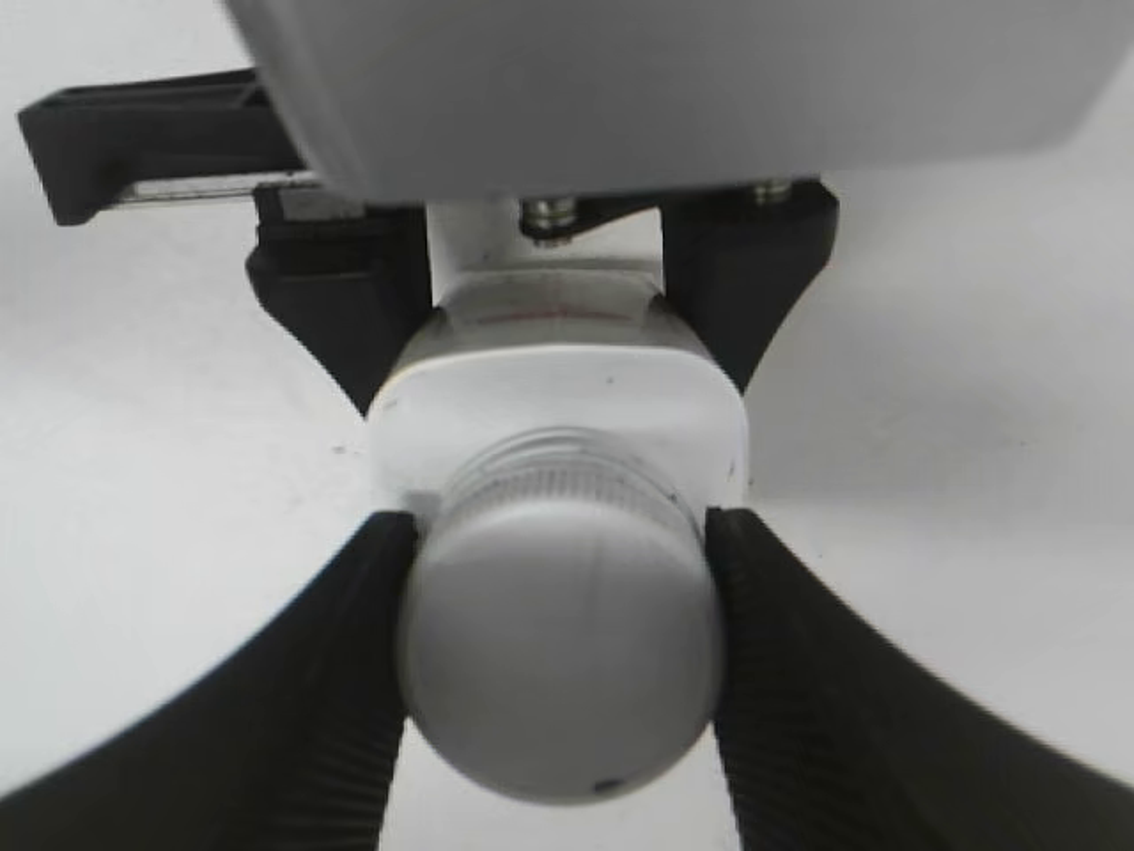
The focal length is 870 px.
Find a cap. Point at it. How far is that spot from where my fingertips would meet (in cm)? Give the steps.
Where the fingertips would meet: at (562, 576), depth ≈ 12.1 cm
Cap: at (566, 660), depth ≈ 9.4 cm
Forward = object depth − fingertip depth = 9.4 − 12.1 = -2.7 cm
Right of the fingertips ≈ 0.1 cm
Down from the fingertips ≈ 0.3 cm
Total distance = √(forward² + right² + down²) = √((-2.7)² + 0.1² + 0.3²) = 2.7 cm
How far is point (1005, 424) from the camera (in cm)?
22.7
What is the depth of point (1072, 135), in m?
0.211
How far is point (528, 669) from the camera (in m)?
0.095
